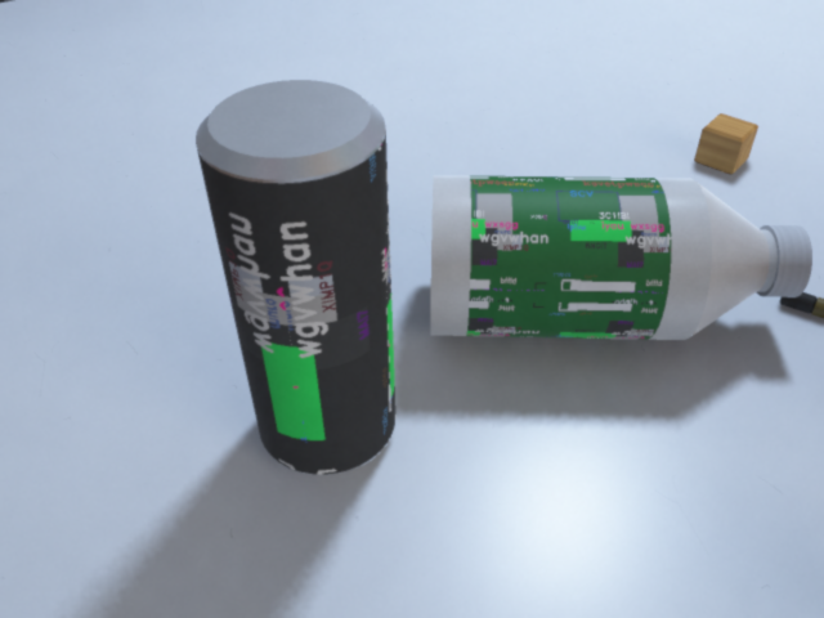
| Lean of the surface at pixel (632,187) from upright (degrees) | 83 |
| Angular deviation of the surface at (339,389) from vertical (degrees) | 0 |
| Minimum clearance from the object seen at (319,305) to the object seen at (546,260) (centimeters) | 2.4 |
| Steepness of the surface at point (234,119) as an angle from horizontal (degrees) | 0 |
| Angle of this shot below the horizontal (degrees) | 42 |
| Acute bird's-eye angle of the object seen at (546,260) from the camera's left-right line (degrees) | 2 |
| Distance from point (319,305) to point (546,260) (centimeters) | 10.4 |
